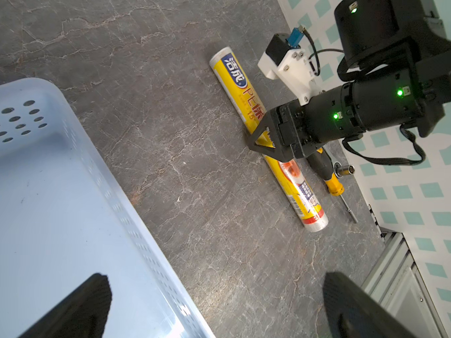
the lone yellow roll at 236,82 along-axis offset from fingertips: 0.297 m
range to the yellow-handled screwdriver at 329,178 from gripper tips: 0.377 m
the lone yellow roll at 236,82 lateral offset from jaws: right 0.037 m
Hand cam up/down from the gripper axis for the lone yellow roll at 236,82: up
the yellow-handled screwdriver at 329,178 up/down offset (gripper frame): down 0.120 m
